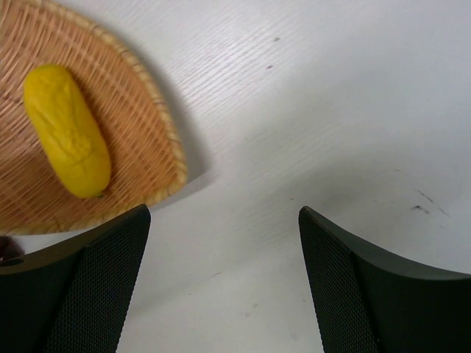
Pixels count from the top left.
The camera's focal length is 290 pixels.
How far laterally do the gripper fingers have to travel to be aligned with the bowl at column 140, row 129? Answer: 8.2 cm left.
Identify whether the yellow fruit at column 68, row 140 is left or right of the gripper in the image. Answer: Left.
